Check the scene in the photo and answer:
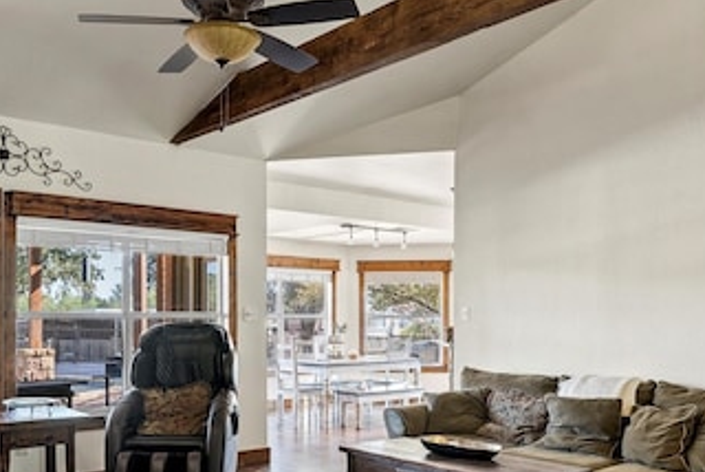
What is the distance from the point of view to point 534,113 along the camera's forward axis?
577cm

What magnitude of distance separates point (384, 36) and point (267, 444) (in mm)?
3748

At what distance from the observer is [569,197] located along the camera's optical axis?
17.9 feet

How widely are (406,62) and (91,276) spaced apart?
2.78m

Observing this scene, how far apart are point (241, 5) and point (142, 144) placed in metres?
2.73

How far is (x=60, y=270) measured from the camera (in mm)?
4948

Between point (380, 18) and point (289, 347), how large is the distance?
696cm

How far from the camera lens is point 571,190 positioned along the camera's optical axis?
5.45m

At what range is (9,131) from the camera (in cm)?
467

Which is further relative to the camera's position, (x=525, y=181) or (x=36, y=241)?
(x=525, y=181)

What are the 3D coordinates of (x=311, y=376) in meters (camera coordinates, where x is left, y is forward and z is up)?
(0.59, 9.68, -1.98)

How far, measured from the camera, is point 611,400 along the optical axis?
4445 mm

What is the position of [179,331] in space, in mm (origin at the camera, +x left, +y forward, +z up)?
(1166, 4573, -645)

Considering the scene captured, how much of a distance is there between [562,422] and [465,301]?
1.84 m

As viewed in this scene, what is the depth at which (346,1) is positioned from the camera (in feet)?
9.40

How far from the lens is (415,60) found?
17.1 ft

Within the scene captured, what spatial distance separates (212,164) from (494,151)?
233 cm

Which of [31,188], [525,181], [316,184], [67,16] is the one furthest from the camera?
[316,184]

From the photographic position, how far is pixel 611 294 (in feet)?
16.7

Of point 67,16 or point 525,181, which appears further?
point 525,181

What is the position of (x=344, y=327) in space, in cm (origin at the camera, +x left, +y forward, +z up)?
(14, 1058, -141)

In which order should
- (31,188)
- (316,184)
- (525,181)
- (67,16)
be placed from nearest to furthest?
1. (67,16)
2. (31,188)
3. (525,181)
4. (316,184)

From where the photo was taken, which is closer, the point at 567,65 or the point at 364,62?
the point at 364,62
